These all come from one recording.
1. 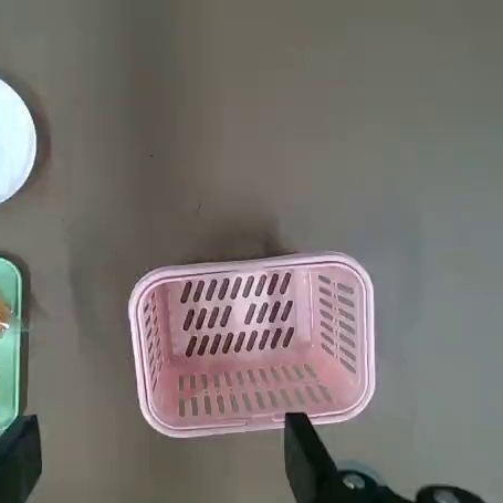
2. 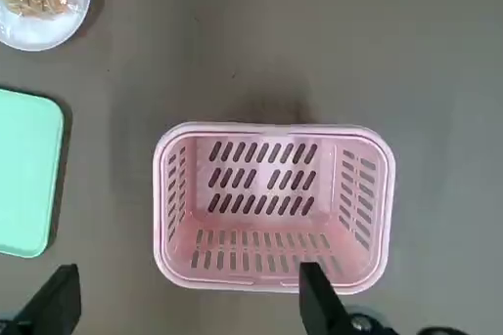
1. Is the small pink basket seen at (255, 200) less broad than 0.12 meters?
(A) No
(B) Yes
A
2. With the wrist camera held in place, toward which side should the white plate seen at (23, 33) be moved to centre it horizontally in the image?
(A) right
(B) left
A
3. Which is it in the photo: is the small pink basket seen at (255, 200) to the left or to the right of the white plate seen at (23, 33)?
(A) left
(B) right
B
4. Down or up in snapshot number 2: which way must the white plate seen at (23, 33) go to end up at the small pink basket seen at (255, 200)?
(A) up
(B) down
B
